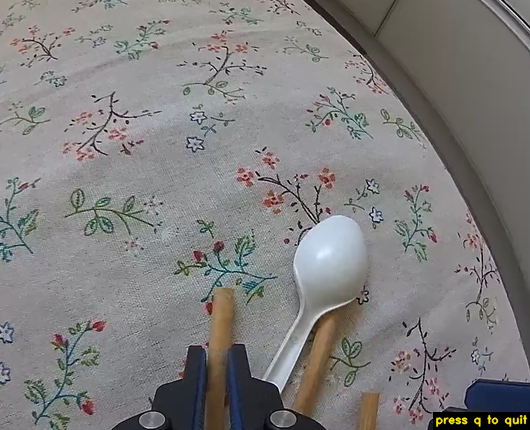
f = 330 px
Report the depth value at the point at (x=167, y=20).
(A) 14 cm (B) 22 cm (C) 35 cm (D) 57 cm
(B) 22 cm

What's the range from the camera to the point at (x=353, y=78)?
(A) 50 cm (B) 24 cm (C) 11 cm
(B) 24 cm

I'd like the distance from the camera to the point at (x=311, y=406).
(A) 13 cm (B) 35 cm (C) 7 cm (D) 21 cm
(A) 13 cm

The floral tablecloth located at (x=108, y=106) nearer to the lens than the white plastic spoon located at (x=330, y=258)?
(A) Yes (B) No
(B) No

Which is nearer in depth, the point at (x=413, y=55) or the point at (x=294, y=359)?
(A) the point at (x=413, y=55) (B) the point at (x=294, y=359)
(B) the point at (x=294, y=359)

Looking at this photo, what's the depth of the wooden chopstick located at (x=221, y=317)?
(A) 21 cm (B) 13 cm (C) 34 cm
(B) 13 cm

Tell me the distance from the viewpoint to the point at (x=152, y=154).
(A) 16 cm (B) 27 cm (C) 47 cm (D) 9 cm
(A) 16 cm

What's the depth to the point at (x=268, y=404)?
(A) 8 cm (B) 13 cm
(A) 8 cm

